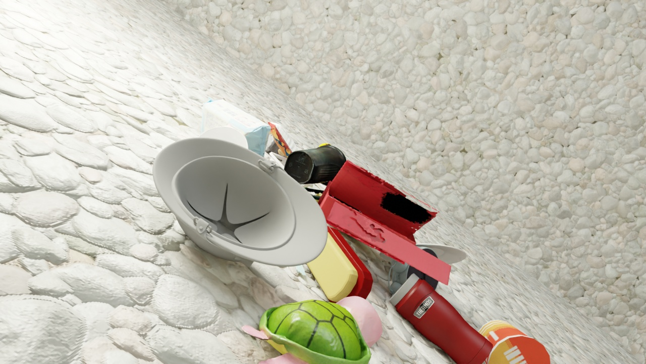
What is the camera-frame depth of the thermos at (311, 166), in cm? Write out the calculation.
Edges: (285, 170), (345, 156)
Actual size across the view ~ 14.2 cm
Apparent size = sqrt((345 - 285)**2 + (170 - 156)**2) = 62 px
Focal length ~ 460 px
Distance from the camera = focal length * actual size / apparent size = 460 * 14.2 / 62 = 105.4 cm
